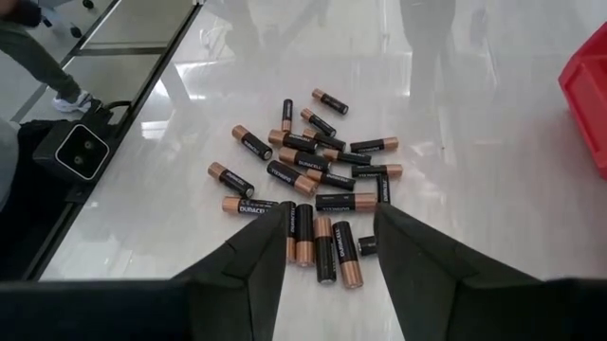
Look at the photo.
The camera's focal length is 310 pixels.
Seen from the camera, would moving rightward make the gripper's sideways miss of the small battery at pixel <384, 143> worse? No.
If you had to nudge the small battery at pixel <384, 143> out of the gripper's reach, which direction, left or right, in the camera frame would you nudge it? Right.
